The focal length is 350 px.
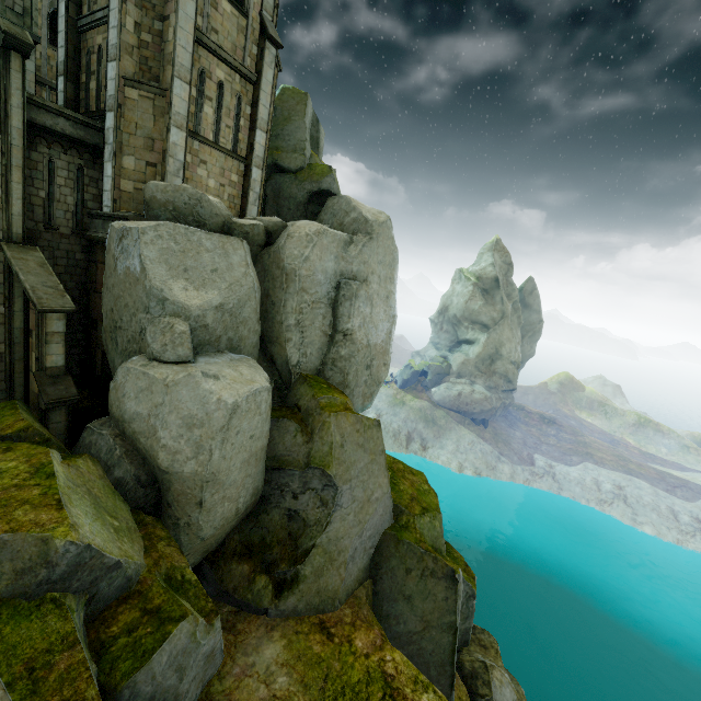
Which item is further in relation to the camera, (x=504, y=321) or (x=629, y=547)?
(x=504, y=321)

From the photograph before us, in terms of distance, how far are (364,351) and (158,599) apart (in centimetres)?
1226

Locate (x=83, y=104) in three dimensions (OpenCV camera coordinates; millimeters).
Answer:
(-11396, -10507, 14977)

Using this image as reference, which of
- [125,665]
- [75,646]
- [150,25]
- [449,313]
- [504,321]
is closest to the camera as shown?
[75,646]

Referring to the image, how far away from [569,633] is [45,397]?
149ft

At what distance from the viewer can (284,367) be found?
15.4 meters

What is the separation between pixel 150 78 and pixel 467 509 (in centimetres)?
4470

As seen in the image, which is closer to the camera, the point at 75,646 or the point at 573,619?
the point at 75,646

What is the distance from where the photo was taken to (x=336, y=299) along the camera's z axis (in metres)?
16.4

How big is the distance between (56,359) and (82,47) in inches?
532

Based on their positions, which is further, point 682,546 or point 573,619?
point 682,546

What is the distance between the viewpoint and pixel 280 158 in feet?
65.1

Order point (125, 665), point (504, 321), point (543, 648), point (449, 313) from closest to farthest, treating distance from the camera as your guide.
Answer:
point (125, 665)
point (543, 648)
point (504, 321)
point (449, 313)

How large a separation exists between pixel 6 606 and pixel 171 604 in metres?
3.04

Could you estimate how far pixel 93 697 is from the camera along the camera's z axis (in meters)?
5.31

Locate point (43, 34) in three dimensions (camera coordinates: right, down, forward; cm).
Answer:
(-1787, -1838, 2039)

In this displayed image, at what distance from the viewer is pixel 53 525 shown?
249 inches

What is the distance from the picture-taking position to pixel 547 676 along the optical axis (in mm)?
31750

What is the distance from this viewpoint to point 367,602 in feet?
44.4

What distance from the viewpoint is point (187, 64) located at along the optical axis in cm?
1327

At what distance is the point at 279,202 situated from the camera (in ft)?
66.0

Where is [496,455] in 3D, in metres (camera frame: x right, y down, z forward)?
(20.09, 14.37, 48.16)

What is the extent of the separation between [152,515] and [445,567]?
11.1 m
